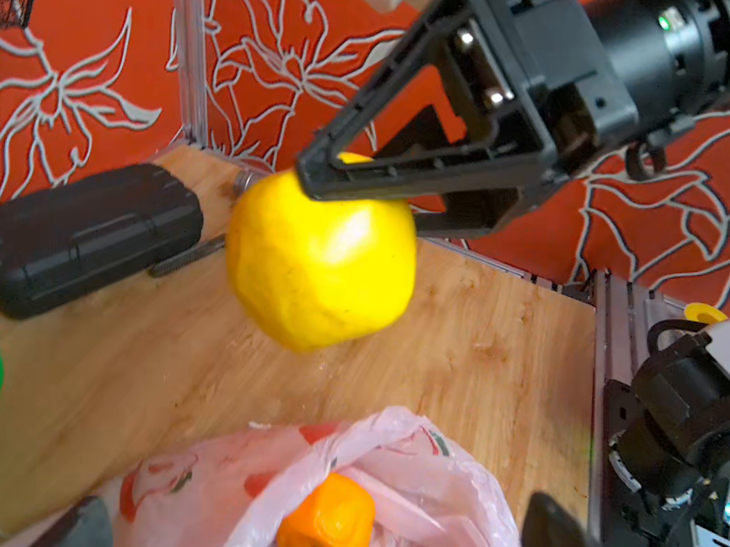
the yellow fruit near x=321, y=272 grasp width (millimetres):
76
